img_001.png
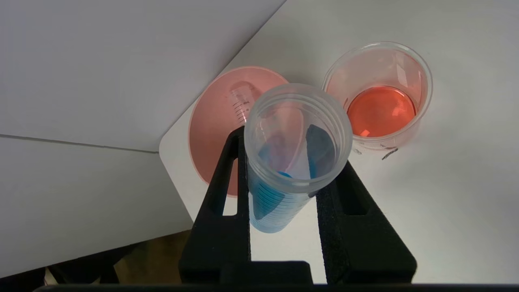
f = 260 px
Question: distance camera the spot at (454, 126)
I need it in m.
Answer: 0.267

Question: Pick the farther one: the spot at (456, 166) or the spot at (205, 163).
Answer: spot at (205, 163)

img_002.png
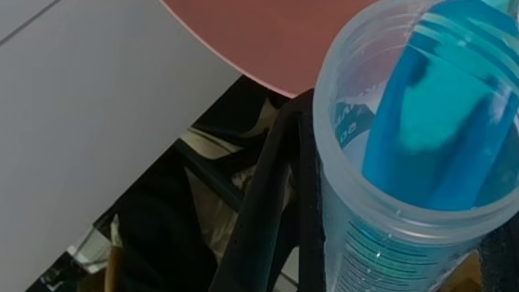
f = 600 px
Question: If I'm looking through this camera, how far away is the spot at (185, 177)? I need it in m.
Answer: 0.962

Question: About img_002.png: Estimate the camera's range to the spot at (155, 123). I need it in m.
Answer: 0.688

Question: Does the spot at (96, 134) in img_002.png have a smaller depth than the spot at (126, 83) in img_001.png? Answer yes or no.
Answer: no

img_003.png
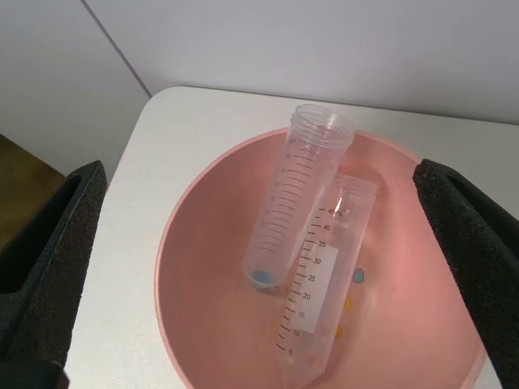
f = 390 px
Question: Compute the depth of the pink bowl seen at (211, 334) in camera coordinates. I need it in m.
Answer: 0.211

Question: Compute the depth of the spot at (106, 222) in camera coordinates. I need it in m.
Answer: 0.301

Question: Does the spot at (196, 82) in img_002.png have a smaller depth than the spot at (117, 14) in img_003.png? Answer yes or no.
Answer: no

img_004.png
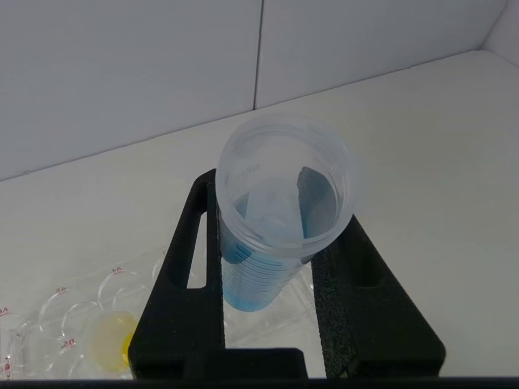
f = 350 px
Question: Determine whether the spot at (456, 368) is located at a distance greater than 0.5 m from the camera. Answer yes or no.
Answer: no

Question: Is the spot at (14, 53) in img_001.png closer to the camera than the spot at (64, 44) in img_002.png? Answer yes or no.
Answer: yes

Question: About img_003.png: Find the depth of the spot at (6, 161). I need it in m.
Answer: 1.384

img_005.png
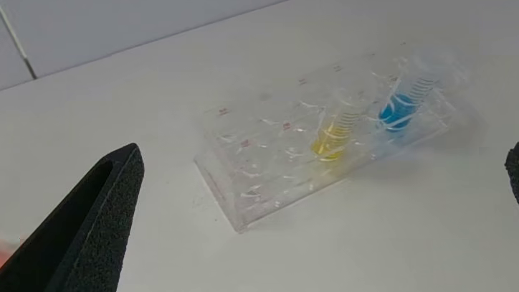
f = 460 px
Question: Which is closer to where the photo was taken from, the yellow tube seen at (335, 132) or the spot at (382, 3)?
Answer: yellow tube seen at (335, 132)

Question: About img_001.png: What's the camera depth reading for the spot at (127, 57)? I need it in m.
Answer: 0.302

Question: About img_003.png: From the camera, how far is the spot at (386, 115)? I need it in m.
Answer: 0.288

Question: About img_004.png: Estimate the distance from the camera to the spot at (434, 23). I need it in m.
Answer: 0.487

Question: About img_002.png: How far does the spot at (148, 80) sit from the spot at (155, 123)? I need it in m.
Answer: 0.100

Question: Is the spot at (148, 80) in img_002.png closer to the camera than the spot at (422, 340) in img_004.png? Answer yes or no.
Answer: no

